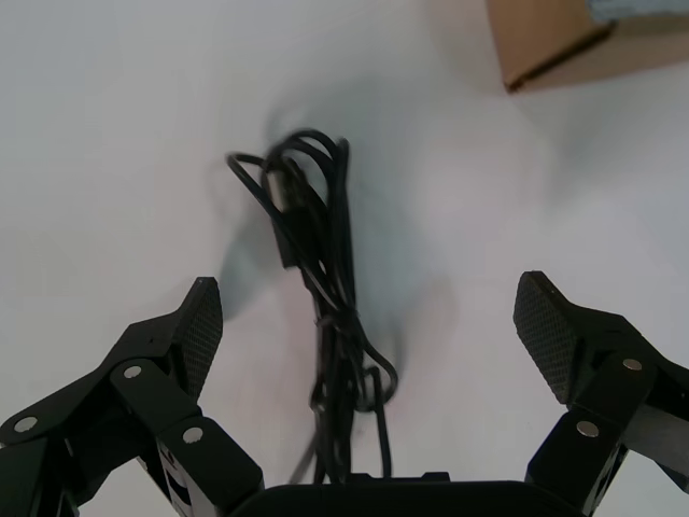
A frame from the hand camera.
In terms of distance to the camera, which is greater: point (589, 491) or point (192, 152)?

Point (192, 152).

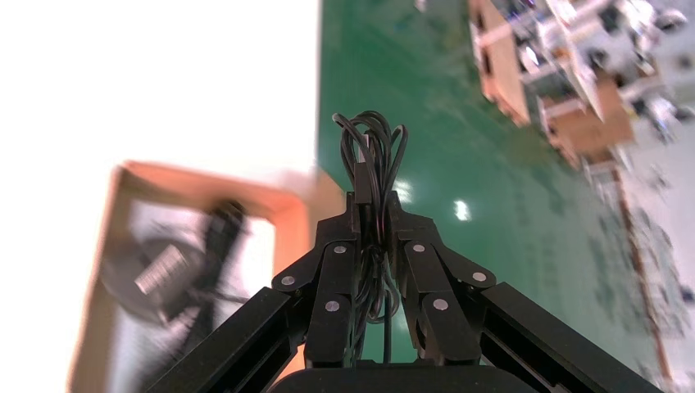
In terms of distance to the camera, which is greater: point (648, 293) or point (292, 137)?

Point (648, 293).

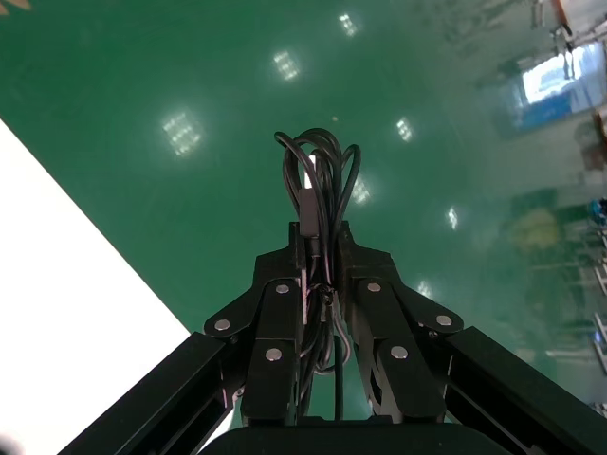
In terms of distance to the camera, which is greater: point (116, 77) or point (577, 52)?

Point (577, 52).

